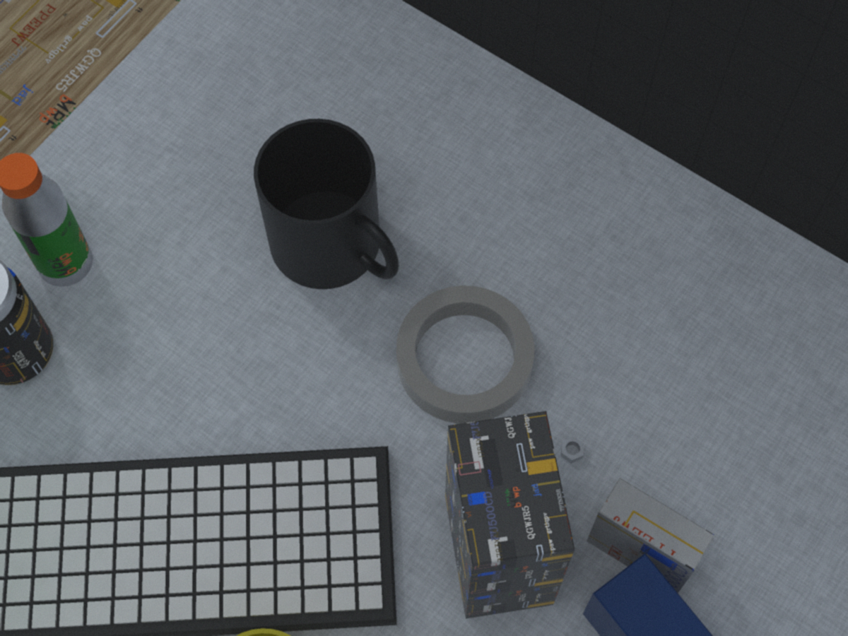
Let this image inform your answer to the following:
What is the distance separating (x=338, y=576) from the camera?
0.960 m

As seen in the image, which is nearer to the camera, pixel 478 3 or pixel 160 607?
pixel 160 607

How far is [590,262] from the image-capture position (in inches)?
42.54

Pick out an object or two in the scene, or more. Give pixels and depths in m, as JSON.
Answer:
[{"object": "keyboard", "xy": [198, 545], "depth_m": 0.969}, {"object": "box", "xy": [507, 514], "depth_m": 0.835}]

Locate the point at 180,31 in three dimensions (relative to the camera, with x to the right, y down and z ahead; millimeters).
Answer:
(-210, -247, 1173)

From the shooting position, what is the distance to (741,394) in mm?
1034

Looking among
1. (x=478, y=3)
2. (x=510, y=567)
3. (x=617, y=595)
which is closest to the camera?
(x=510, y=567)

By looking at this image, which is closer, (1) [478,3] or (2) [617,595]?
(2) [617,595]

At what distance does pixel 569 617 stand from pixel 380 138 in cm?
42.1

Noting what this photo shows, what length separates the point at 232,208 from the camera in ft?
3.613

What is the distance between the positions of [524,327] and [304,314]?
173 millimetres

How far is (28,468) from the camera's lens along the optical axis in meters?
0.996

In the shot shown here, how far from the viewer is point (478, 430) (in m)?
0.857

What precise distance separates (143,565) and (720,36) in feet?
1.816

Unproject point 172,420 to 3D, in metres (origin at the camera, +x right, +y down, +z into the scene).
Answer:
(-0.190, 0.078, 1.026)

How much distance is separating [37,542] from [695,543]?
1.514 feet

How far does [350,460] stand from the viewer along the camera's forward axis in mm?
998

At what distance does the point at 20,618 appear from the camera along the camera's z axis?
3.110 feet
